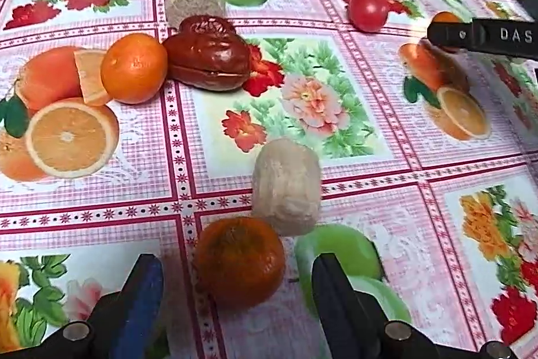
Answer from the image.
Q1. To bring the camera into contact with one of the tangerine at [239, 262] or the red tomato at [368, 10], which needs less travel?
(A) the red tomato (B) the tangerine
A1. (B)

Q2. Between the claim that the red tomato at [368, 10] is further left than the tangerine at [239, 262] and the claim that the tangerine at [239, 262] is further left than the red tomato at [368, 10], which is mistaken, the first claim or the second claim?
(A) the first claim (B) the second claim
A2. (A)

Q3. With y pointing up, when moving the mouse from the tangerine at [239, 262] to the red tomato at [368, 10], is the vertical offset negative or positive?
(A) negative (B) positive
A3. (B)

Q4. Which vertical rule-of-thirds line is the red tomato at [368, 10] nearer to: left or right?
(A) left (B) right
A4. (B)

